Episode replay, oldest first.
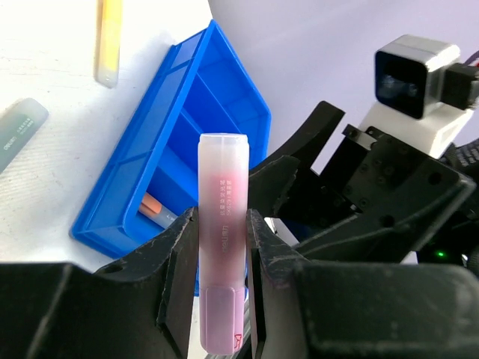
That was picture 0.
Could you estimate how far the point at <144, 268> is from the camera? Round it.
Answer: about 7 cm
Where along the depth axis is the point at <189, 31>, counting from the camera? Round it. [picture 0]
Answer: about 52 cm
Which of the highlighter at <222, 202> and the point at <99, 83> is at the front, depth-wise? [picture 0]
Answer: the highlighter at <222, 202>
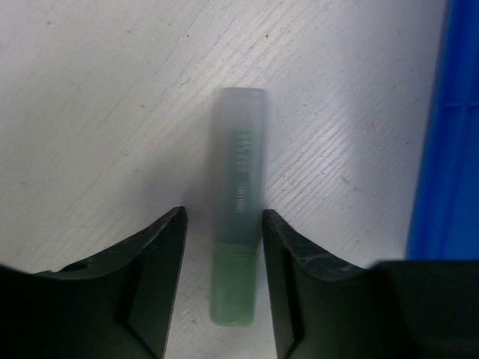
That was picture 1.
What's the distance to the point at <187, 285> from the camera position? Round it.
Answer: about 16 cm
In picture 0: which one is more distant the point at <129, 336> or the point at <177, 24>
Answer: the point at <177, 24>
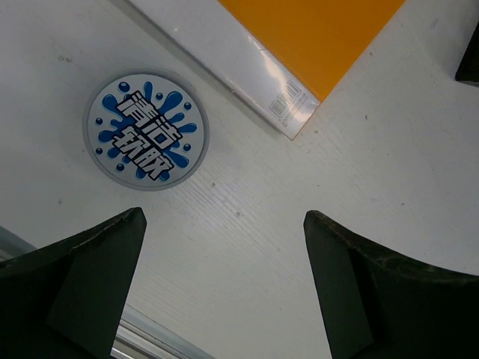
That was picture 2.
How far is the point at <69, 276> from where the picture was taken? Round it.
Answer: about 9 cm
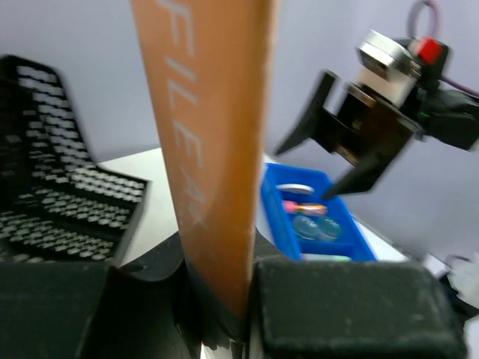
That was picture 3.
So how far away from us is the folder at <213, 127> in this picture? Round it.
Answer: about 5 cm
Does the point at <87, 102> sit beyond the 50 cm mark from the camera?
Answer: yes
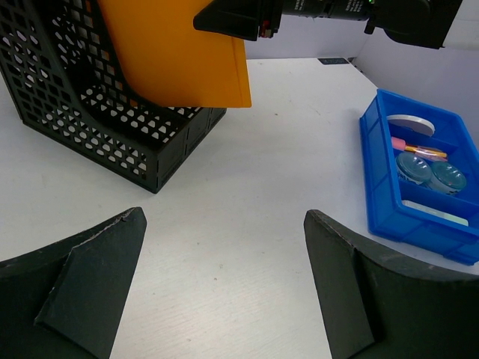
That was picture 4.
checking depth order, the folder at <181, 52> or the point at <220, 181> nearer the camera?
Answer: the folder at <181, 52>
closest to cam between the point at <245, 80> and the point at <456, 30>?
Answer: the point at <456, 30>
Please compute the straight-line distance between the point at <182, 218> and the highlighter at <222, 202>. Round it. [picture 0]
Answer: about 2 cm
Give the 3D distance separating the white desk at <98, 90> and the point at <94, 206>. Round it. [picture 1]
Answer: about 6 cm
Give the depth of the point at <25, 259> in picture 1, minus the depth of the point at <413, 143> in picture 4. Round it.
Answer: -47 cm
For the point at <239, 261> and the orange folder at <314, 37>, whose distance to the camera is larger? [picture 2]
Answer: the point at <239, 261>
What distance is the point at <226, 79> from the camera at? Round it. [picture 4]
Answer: about 41 cm
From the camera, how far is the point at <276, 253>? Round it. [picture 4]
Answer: about 43 cm
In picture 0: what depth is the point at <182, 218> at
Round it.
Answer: about 13 cm
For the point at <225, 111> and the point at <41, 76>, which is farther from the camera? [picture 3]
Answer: the point at <41, 76>
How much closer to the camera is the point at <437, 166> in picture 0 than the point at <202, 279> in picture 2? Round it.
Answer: 12 cm
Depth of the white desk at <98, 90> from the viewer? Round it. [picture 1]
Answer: about 14 cm
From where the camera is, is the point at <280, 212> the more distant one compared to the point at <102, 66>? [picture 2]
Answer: yes
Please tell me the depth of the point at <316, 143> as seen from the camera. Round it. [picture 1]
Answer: about 15 cm
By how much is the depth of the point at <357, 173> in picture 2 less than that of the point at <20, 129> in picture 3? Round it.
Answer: 25 cm
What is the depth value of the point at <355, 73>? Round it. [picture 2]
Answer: about 22 cm
